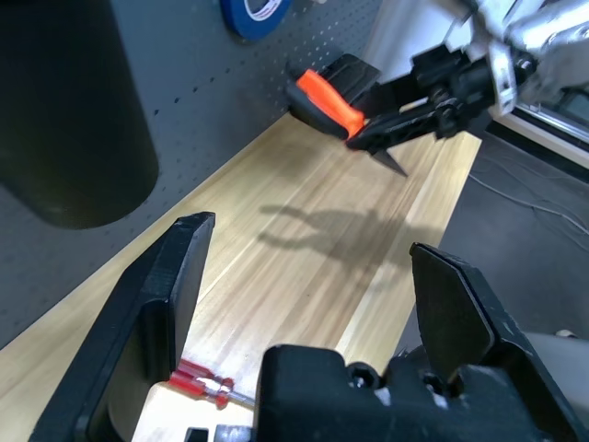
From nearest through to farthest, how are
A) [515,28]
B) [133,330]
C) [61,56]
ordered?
1. [133,330]
2. [61,56]
3. [515,28]

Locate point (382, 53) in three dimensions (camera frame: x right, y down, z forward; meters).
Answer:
(0.246, -0.456, 0.967)

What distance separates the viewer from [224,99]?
0.39 meters

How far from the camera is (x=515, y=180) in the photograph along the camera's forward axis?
1.66 metres

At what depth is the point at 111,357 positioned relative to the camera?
66 mm

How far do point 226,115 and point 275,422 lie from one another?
1.308 feet

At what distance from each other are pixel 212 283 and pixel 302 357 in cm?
33.9

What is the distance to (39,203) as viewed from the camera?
0.505ft

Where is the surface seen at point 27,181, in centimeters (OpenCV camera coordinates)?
(-10.2, -1.6, 14.0)

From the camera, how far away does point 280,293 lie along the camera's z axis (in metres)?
0.39

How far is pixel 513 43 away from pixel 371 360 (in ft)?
0.99

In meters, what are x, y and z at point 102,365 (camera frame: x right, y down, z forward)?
(-0.033, 0.025, 0.064)

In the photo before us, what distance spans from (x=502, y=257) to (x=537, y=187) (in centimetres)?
54.1

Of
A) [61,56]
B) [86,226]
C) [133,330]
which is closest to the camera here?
[133,330]

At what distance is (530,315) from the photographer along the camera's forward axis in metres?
1.21

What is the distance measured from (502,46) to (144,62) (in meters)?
0.28

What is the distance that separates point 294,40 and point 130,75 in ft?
1.22

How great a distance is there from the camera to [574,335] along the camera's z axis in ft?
3.89

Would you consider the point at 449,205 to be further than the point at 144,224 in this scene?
Yes

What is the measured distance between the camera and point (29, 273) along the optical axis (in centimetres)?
27.8

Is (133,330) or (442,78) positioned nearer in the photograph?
(133,330)

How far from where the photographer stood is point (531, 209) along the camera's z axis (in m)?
1.54
